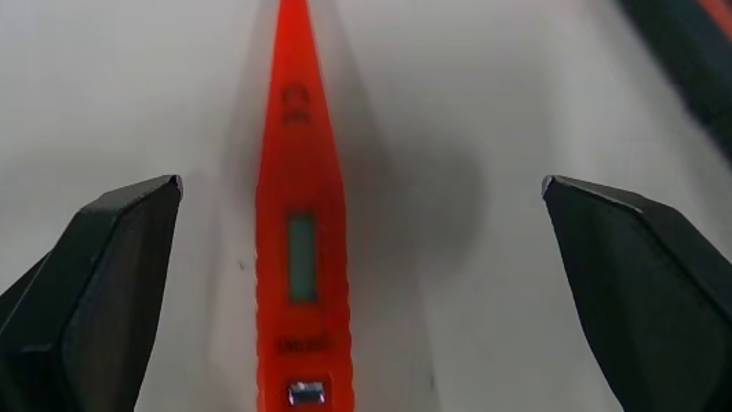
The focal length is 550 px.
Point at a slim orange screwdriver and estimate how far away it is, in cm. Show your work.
Position in the image: (301, 248)
Opposite edges: (257, 204), (344, 202)
Span in pixels = sqrt((344 - 257)^2 + (204 - 202)^2) = 87 px
True span: about 1.6 cm
Distance = focal length * true span / span in pixels = 550 * 1.6 / 87 = 10.1 cm
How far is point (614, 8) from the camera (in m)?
0.123
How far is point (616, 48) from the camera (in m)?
0.121
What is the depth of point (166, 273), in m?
0.095
